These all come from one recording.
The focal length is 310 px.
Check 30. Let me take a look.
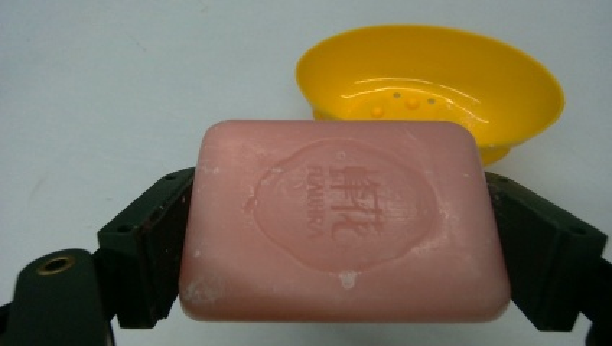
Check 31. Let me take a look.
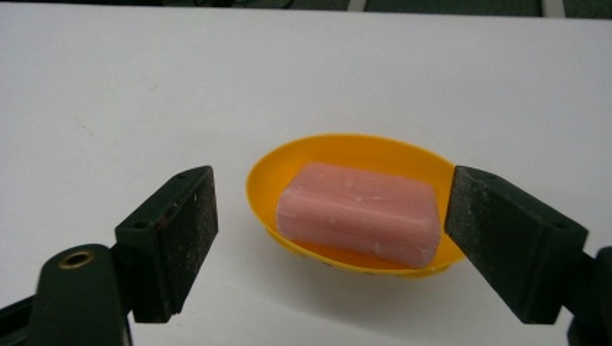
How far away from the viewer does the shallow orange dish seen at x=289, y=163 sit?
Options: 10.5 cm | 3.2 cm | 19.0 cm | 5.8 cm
19.0 cm
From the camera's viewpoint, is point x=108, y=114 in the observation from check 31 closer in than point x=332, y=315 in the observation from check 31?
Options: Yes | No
No
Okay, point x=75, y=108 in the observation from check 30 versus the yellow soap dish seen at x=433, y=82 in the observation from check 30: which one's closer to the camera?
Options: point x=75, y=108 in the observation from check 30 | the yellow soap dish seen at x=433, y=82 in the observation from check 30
the yellow soap dish seen at x=433, y=82 in the observation from check 30
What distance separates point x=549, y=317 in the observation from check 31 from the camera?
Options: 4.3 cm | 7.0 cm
7.0 cm
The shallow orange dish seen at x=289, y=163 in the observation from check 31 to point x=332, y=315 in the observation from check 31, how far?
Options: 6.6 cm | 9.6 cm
9.6 cm
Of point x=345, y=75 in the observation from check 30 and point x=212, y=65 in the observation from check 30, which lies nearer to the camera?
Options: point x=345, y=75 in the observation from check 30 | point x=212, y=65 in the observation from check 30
point x=345, y=75 in the observation from check 30
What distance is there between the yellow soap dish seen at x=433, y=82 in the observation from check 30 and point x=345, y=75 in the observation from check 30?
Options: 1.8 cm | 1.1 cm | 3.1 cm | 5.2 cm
5.2 cm
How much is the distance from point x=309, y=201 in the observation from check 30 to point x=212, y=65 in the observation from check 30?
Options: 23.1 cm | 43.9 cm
23.1 cm
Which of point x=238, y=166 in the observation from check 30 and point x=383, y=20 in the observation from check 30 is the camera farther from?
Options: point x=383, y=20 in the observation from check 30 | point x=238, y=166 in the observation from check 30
point x=383, y=20 in the observation from check 30
